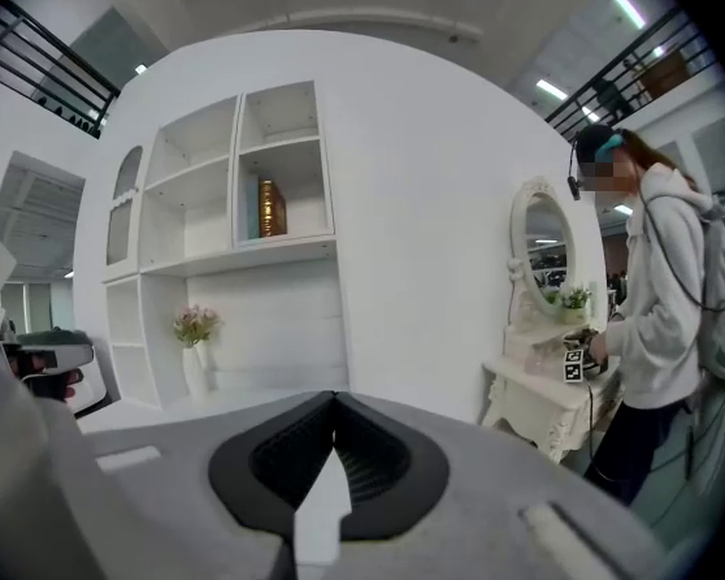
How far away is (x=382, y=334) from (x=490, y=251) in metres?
0.606

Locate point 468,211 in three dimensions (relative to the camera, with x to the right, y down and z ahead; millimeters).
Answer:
(468, -344, 796)

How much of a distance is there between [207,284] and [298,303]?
1.356 feet

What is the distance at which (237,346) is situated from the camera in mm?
687

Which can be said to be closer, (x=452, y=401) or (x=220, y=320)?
(x=220, y=320)

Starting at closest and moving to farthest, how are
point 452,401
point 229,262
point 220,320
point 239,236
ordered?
1. point 239,236
2. point 229,262
3. point 220,320
4. point 452,401

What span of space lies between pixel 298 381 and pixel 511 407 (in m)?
0.871

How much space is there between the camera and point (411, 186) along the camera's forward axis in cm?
76.2

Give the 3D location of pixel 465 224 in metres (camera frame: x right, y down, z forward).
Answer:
(0.447, -0.282, 0.792)

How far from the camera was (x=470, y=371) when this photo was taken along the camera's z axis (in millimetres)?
788

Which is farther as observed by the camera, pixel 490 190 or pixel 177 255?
pixel 490 190

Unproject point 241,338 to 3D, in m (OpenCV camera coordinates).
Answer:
(-0.487, 0.196, 0.690)

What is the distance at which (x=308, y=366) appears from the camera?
2.338 ft

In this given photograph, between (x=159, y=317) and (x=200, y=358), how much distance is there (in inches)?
10.37

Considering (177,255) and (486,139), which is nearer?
(177,255)

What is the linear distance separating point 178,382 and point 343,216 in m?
0.935

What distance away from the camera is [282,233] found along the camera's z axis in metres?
0.640

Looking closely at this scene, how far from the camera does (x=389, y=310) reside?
29.23 inches

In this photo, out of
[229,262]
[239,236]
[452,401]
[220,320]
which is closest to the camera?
[239,236]

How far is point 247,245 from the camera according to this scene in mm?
468

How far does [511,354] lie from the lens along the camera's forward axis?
753mm

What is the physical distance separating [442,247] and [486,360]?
539 mm

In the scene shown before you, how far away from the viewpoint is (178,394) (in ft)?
1.698
